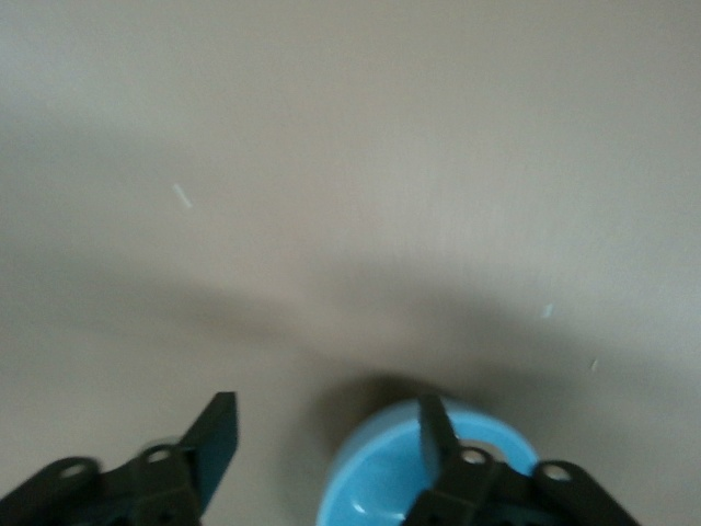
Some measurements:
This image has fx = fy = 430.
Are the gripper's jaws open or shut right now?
Open
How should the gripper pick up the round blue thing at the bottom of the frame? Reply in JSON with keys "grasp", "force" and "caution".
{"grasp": "pinch the rim with one finger inside and one outside", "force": "light, increase only if it slips", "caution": "keep it level while lifting in case there is something inside"}
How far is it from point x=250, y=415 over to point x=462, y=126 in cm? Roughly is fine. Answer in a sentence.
It's about 22 cm.
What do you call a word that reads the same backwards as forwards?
A palindrome
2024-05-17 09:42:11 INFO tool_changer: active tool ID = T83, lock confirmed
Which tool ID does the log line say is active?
The active tool ID is T83.
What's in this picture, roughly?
A wrist-camera view of two black gripper fingers over a plain greyish surface, with a shiny blue round container partly in frame at the bottom and a few small pale flecks scattered about.
